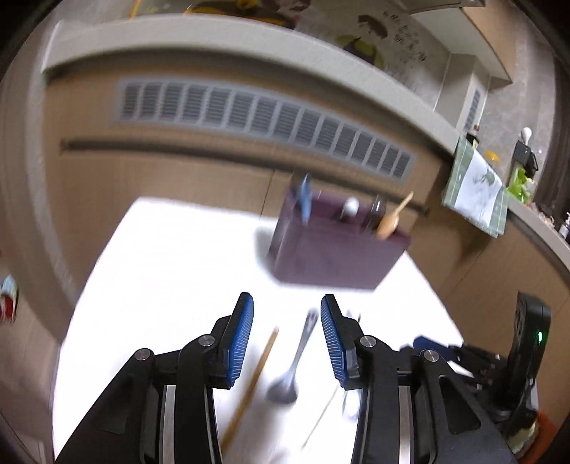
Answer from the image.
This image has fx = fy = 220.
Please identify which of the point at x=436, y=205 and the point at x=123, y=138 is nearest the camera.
the point at x=123, y=138

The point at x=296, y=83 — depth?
about 27.6 centimetres

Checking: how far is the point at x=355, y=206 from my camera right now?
about 28.6 centimetres

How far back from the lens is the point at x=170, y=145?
about 29.5 centimetres

